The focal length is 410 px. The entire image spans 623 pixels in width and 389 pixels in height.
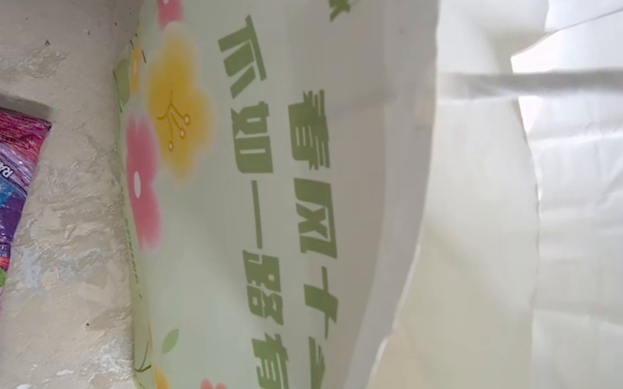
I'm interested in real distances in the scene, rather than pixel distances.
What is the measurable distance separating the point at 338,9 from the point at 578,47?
0.126 m

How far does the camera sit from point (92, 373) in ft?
0.889

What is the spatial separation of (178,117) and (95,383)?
211mm

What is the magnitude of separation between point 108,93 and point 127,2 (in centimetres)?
6.2

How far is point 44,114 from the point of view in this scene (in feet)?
0.873

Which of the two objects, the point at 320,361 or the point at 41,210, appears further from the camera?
the point at 41,210

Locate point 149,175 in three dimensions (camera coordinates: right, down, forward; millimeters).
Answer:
(-71, -7, 183)

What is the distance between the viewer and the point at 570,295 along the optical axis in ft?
0.611

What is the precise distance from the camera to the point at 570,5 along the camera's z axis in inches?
6.09

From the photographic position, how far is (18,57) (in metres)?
0.261

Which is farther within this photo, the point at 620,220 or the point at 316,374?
the point at 620,220

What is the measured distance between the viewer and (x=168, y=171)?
0.537ft

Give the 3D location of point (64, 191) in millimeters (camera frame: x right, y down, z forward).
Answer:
(-159, -1, 270)

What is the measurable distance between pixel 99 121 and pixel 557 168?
0.274 meters

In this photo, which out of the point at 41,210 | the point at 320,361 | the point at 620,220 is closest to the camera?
the point at 320,361

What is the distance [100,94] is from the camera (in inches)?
11.19

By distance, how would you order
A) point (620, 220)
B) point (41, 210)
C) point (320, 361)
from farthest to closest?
point (41, 210)
point (620, 220)
point (320, 361)

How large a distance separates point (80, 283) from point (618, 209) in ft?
1.001

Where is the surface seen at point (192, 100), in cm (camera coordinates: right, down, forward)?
(-4.0, -2.9, 14.2)

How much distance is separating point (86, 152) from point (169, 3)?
15.9cm

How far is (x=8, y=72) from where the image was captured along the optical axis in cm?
25.8

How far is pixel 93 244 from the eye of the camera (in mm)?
276
